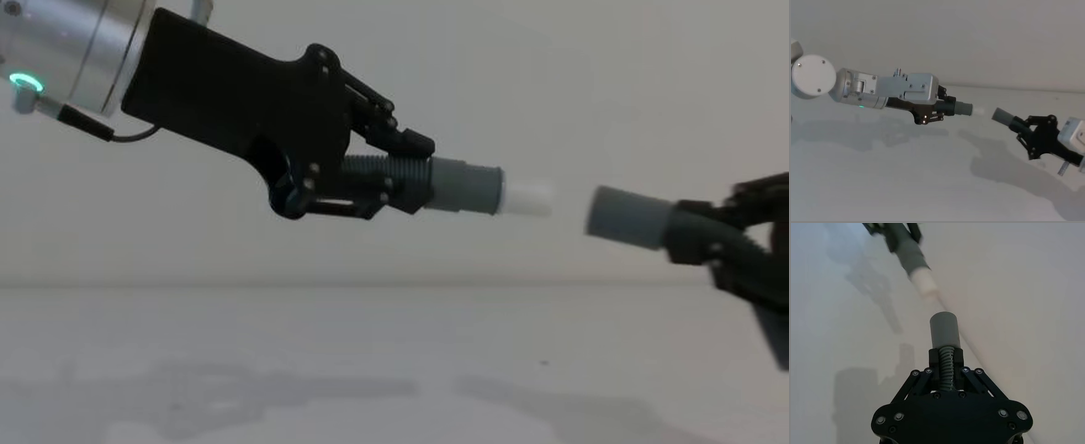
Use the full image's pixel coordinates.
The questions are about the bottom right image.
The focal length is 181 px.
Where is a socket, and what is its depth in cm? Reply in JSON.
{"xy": [944, 328], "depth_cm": 16.5}
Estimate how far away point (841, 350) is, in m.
0.26
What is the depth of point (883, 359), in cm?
27.2
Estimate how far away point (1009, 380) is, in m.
0.41
